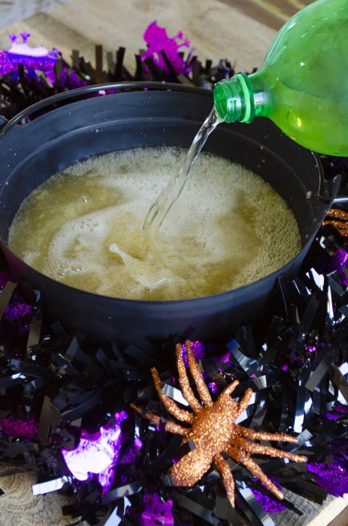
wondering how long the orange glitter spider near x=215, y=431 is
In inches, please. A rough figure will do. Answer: 4 inches
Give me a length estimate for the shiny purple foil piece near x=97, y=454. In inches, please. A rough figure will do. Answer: 2 inches
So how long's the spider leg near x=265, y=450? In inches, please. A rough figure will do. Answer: 2 inches
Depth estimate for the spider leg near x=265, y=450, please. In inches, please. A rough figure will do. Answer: 20 inches
